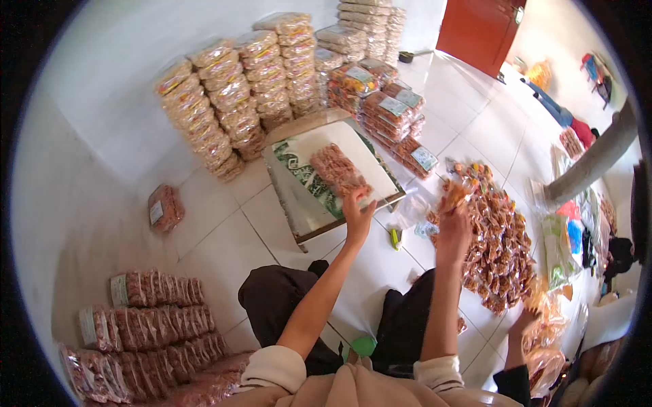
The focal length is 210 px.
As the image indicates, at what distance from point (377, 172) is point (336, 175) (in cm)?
15.0

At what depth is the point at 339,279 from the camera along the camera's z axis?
37.0cm

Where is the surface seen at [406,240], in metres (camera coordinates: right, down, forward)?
(0.301, 0.114, 0.765)

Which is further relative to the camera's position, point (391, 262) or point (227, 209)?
point (227, 209)

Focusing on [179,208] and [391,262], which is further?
[179,208]

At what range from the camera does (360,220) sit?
43.5 centimetres

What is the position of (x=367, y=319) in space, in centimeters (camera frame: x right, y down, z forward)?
(13.9, 39.1, 67.4)

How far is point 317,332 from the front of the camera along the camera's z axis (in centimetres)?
32.0

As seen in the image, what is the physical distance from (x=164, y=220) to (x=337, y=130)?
90.3 centimetres

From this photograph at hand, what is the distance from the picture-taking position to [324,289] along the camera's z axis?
1.156 feet

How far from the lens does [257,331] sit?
339 millimetres

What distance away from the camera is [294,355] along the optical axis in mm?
243

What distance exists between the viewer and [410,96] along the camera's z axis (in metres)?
0.780

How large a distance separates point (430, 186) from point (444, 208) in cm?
57.2

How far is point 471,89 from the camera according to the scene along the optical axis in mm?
1225

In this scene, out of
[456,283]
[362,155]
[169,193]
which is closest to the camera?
[456,283]

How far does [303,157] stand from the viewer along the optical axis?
725 millimetres

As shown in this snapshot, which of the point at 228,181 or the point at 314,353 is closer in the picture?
the point at 314,353

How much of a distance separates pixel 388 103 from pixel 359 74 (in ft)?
0.637

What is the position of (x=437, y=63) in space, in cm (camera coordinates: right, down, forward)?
(105.9, -145.0, 145.0)

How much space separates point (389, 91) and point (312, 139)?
47.3 centimetres

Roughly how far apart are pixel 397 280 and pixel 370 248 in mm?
159

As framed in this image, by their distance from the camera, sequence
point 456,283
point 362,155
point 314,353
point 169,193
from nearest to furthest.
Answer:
point 456,283
point 314,353
point 362,155
point 169,193
